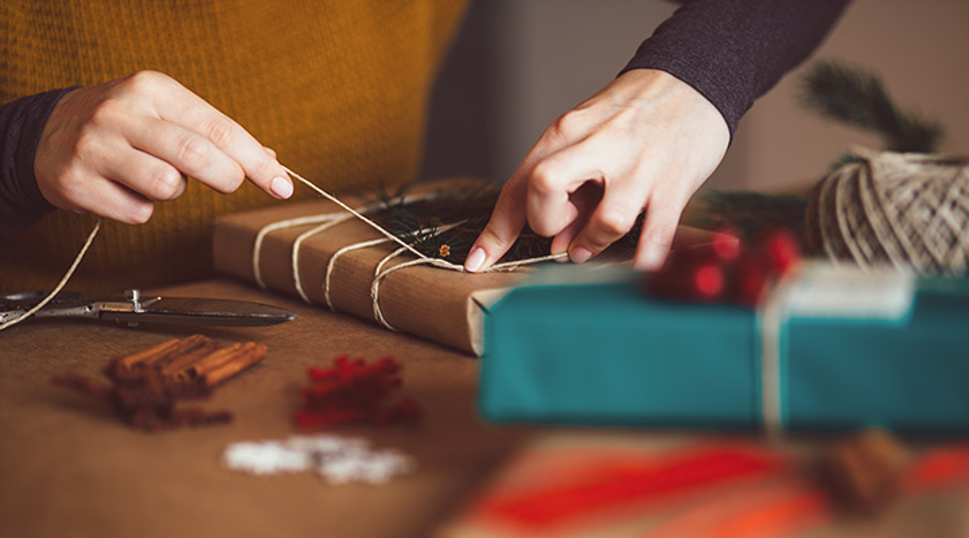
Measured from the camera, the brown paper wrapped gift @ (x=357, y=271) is 39.4 inches away.
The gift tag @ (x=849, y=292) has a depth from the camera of 27.6 inches.
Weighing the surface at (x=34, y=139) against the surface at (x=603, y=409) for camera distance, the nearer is the surface at (x=603, y=409).
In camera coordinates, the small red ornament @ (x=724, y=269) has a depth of 27.7 inches.
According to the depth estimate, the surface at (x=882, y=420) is 27.3 inches from the camera.
